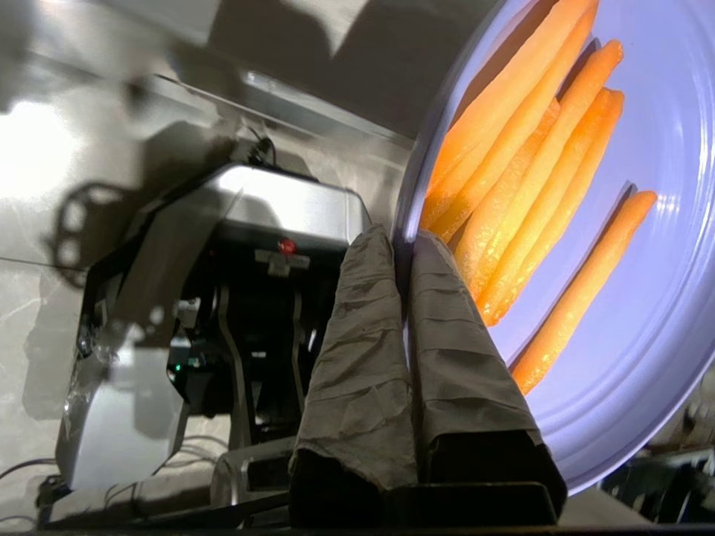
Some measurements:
How much more depth does the spot at (679, 317) have than the spot at (526, 88), in centimetres?
That's about 7.6 cm.
does the spot at (532, 45) exceed 27 cm in distance from the camera
No.
i need the depth for the plate at (707, 224)
In centimetres, please.
21.0 cm.
How far is the spot at (531, 220) from the plate at (707, 224), in centimetres?
About 10.7 cm.
What distance is the spot at (691, 182) from the camera at, in centimetres?
Roughly 20.3 cm.
